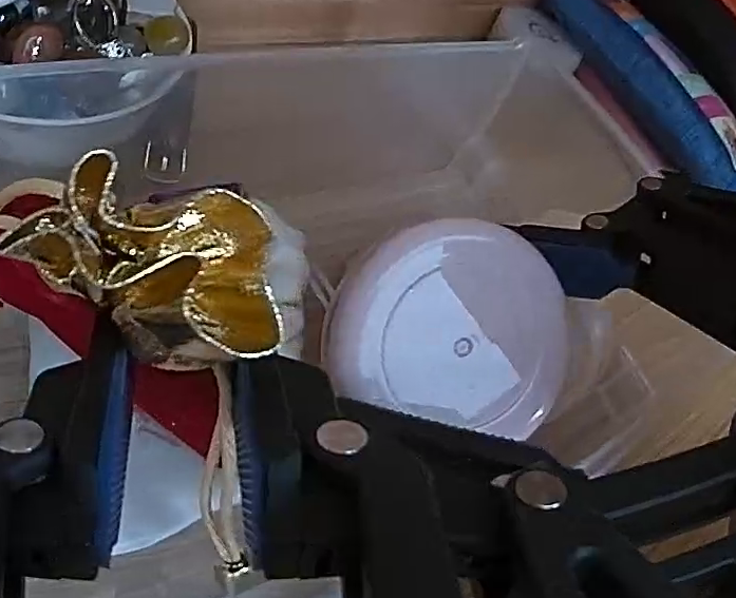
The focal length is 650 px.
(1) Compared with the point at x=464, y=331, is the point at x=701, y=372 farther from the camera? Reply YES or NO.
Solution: YES
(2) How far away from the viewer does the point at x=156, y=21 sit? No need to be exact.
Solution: Approx. 21 cm
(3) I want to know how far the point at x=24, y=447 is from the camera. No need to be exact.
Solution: Approx. 7 cm
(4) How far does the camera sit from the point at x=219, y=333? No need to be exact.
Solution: Approx. 10 cm
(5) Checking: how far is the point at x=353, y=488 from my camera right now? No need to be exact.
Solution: Approx. 8 cm
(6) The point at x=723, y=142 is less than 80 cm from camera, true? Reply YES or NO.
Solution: YES
